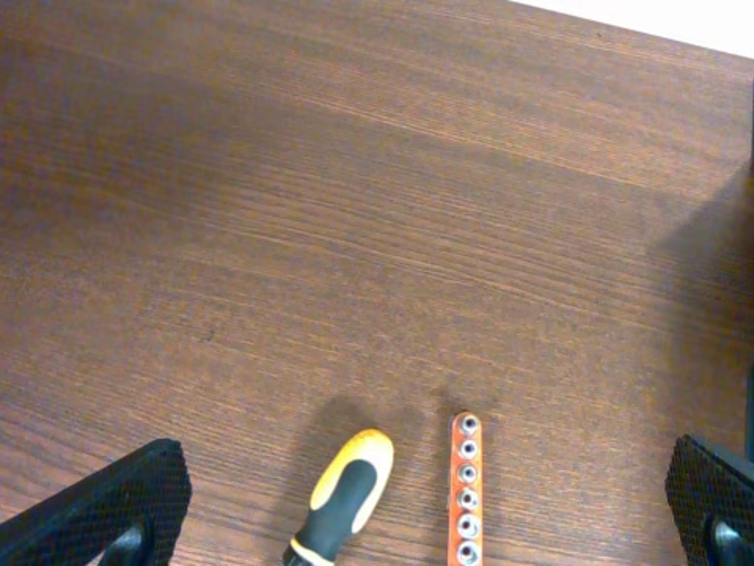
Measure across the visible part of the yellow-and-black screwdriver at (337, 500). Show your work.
Physical size: about 3.1 cm
Opposite edges: (314, 489), (370, 517)
Size in pixels = sqrt((370 - 314)^2 + (517 - 489)^2) = 63 px
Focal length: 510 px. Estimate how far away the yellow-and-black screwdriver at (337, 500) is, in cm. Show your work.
Depth = focal length * physical size / size in pixels = 510 * 3.1 / 63 = 25.1 cm
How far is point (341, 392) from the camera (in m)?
0.291
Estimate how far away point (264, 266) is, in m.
0.314
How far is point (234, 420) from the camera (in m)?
0.280
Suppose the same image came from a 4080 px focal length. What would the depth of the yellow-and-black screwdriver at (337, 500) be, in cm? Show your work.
Depth = focal length * physical size / size in pixels = 4080 * 3.1 / 63 = 200.8 cm
